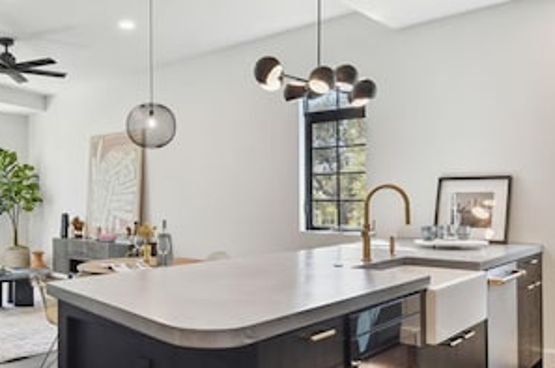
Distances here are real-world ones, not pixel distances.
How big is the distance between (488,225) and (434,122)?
94 centimetres

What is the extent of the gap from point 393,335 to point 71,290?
1.27 m

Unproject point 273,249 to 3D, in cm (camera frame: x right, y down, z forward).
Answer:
(-7, 68, 575)

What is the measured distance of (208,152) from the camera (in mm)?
6333

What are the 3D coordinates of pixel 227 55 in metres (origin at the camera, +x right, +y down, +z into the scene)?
(-0.61, -1.47, 6.24)

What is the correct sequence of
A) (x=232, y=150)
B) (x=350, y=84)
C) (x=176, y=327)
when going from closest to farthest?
(x=176, y=327)
(x=350, y=84)
(x=232, y=150)

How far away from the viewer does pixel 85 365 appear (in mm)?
2034

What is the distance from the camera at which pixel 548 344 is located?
4.31 m

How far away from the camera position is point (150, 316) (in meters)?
1.60

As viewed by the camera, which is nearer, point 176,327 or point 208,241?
point 176,327

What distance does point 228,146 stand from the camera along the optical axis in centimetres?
614

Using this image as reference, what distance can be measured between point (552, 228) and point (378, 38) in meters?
2.13

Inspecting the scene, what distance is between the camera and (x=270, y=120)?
19.1 ft

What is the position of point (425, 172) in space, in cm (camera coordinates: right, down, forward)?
(120, -9, 483)

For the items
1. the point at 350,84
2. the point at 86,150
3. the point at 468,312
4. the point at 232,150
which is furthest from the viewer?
the point at 86,150

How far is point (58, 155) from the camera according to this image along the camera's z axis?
8.41 meters

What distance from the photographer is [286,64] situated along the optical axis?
5740 millimetres

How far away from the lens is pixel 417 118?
4.88 metres

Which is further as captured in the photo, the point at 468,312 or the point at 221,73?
the point at 221,73

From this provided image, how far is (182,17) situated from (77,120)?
375cm

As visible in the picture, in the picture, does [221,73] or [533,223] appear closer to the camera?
[533,223]

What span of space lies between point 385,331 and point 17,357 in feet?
10.6

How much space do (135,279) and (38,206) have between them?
727 centimetres
